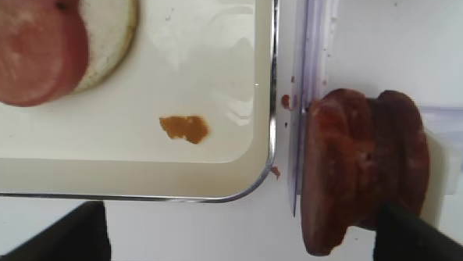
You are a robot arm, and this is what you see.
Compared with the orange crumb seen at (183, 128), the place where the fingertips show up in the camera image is lower.
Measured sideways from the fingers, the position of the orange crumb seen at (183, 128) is 1.2 in left.
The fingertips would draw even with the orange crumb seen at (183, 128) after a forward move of 3.6 in.
